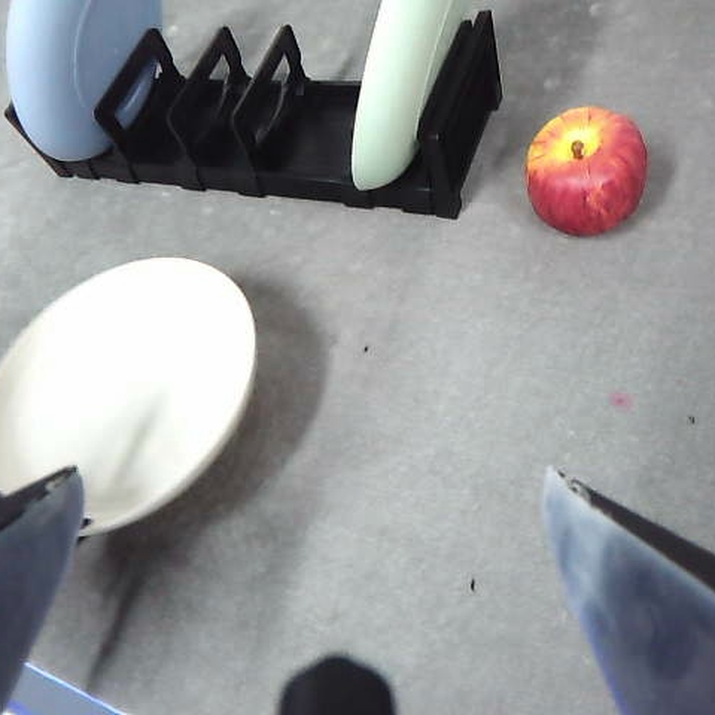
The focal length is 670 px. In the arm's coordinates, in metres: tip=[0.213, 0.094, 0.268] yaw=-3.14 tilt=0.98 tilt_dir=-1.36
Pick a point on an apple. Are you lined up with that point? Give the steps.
Apple: at (587, 160)
Going straight down, the gripper lands at: (471, 673)
Error right in the image ~ 0.102 m
Error up in the image ~ 0.260 m
Image right, in the arm's axes = (cos(yaw), sin(yaw)) = (cos(-3.14), sin(-3.14)) = (-1.000, -0.002)
Image up, in the arm's axes = (-sin(yaw), cos(yaw)) = (0.002, -1.000)
Move = error right * image right + error up * image up = 0.102 * (-1.000, -0.002) + 0.260 * (0.002, -1.000) = (-0.101, -0.260) m
Goal = tip + move = (0.213, 0.094) + (-0.101, -0.260) = (0.112, -0.166) m
Length of the move = sqrt((-0.101)**2 + (-0.260)**2) = 0.279 m
Lined up (within 0.02 m)? 0.279 >= 0.02, so no
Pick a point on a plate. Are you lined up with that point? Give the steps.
Plate: at (124, 386)
Going straight down, the gripper lands at: (471, 673)
Error right in the image ~ -0.218 m
Error up in the image ~ 0.184 m
Image right, in the arm's axes = (cos(yaw), sin(yaw)) = (cos(-3.14), sin(-3.14)) = (-1.000, -0.002)
Image up, in the arm's axes = (-sin(yaw), cos(yaw)) = (0.002, -1.000)
Move = error right * image right + error up * image up = -0.218 * (-1.000, -0.002) + 0.184 * (0.002, -1.000) = (0.218, -0.184) m
Goal = tip + move = (0.213, 0.094) + (0.218, -0.184) = (0.431, -0.090) m
Length of the move = sqrt(0.218**2 + (-0.184)**2) = 0.285 m
Lined up (within 0.02 m)? 0.285 >= 0.02, so no
